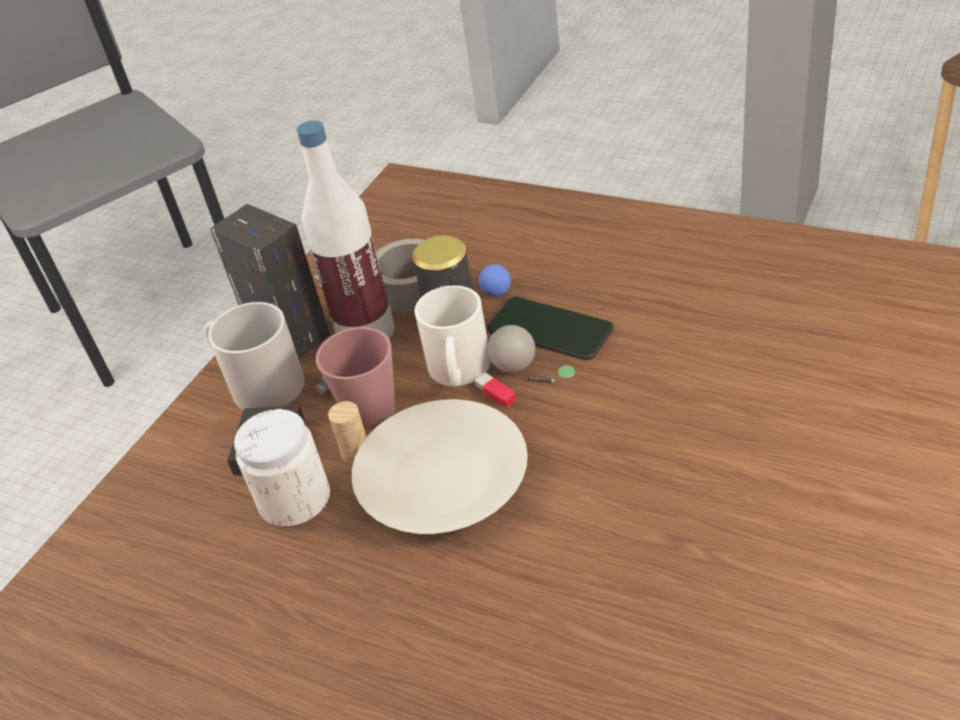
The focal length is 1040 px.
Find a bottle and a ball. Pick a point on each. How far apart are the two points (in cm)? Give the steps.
Bottle: pixel (341, 241), depth ≈ 121.4 cm
Ball: pixel (511, 348), depth ≈ 122.1 cm
Difference across the image ≈ 23.4 cm
Depth difference = 122.1 - 121.4 = 0.7 cm
Straight-line distance = √(difference across the image² + depth difference²) = √(23.4² + 0.7²) = 23.4 cm
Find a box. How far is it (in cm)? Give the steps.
Pixel: (272, 271)
Edge pixels: (245, 205), (301, 356)
Size in the image = √((301 - 245)² + (356 - 205)²) = 161 px
Real size ≈ 20.0 cm
Distance from the camera = focal length · real size / size in the image = 1040 · 20.0 / 161 = 129.2 cm
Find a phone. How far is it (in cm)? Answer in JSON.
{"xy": [555, 327], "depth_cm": 129.8}
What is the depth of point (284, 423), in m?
1.092
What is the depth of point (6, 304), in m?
2.738
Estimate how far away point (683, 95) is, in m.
3.065
